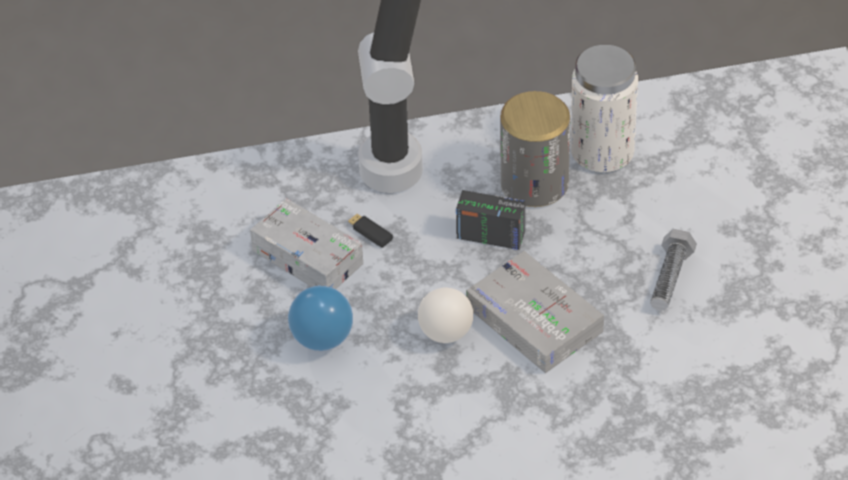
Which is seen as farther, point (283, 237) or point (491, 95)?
point (491, 95)

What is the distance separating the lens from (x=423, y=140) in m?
2.85

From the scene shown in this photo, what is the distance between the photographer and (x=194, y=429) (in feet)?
8.49

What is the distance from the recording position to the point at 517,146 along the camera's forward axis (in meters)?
2.71

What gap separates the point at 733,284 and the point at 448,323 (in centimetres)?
31.2

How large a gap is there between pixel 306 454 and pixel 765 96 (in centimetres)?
69.9

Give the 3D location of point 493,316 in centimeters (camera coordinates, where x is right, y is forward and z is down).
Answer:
(7.1, 264.9, 7.8)

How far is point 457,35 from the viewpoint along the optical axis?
13.722 ft

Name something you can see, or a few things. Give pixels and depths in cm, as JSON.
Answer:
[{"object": "plug", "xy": [371, 230], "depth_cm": 274.9}, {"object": "box", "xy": [535, 311], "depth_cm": 264.4}]

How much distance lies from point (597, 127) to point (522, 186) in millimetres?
102

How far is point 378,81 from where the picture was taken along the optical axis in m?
2.67

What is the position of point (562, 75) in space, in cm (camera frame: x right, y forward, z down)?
(22.1, 411.5, -26.2)

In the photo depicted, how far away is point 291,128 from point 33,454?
60.58 inches

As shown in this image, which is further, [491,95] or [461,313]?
[491,95]

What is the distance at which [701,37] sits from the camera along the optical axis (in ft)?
13.66

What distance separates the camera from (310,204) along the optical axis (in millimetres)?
2791

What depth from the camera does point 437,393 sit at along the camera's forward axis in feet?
8.57
